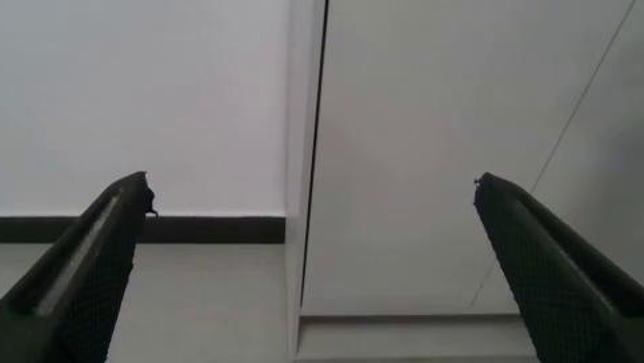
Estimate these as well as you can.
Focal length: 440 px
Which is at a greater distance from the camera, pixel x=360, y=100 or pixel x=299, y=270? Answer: pixel x=299, y=270
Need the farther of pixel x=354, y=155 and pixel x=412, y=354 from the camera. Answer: pixel x=412, y=354
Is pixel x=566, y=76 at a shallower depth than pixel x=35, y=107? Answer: yes
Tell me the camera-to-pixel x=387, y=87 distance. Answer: 13.4 inches
